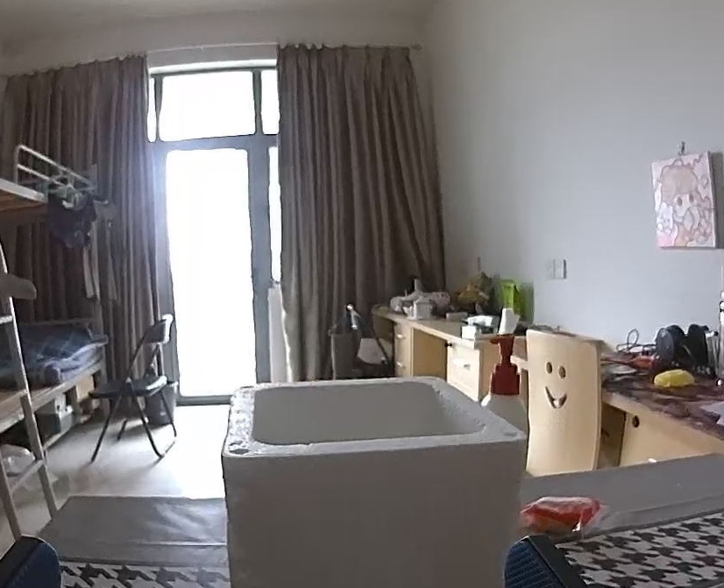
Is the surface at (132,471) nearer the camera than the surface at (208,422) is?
Yes.
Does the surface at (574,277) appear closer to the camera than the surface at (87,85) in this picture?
Yes.
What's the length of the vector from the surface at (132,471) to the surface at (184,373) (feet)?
4.7
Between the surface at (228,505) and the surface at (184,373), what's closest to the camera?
surface at (228,505)
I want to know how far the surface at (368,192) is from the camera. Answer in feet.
12.9
